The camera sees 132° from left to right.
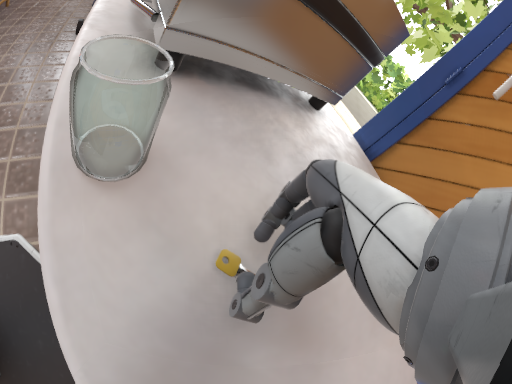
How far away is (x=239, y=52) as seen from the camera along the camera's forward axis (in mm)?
312

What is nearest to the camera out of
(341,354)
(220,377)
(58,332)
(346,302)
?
(58,332)

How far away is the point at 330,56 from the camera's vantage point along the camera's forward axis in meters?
0.39

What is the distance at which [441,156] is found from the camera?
0.50 meters

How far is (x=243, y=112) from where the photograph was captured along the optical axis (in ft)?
1.15

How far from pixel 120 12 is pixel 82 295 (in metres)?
0.56

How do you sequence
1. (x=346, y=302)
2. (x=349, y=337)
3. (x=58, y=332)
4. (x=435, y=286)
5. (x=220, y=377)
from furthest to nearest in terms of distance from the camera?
(x=346, y=302) > (x=349, y=337) > (x=220, y=377) > (x=58, y=332) > (x=435, y=286)

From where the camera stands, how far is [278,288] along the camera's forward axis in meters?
0.10

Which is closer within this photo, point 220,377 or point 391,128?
point 220,377

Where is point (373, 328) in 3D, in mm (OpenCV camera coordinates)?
(179, 207, 261)

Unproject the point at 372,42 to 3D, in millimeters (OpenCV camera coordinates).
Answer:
(256, -329, 365)

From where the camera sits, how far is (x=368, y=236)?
0.205ft

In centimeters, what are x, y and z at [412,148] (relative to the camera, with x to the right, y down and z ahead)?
(49.6, -13.8, 57.5)

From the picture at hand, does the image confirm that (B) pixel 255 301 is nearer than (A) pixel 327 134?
Yes

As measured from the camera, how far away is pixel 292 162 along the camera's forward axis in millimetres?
353

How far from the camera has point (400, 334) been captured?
4.5 cm

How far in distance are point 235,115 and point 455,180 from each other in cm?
65.0

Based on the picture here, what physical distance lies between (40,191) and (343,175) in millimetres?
227

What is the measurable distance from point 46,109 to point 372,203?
1456mm

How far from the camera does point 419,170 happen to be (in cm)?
56.5

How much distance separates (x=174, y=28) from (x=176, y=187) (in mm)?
220

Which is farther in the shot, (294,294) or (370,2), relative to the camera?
(370,2)

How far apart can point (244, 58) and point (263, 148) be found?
16.2cm
